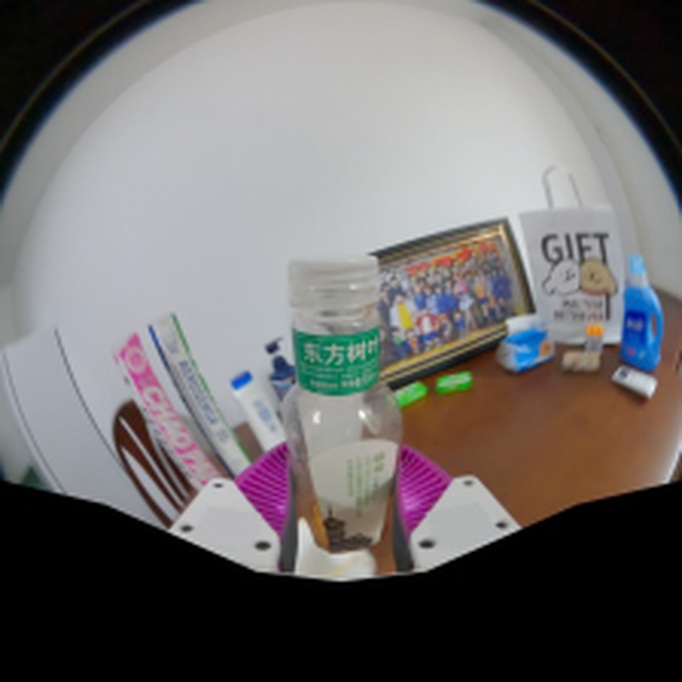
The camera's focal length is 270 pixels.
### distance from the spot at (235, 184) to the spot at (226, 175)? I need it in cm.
They're about 4.8 cm apart.

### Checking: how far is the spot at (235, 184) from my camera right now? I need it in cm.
Around 61.0 cm.

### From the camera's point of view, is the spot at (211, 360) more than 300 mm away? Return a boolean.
True

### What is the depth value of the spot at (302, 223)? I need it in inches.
The depth is 25.7 in.

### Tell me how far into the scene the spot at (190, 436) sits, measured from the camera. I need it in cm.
It's 42.4 cm away.

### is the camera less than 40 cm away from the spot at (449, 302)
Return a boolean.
False

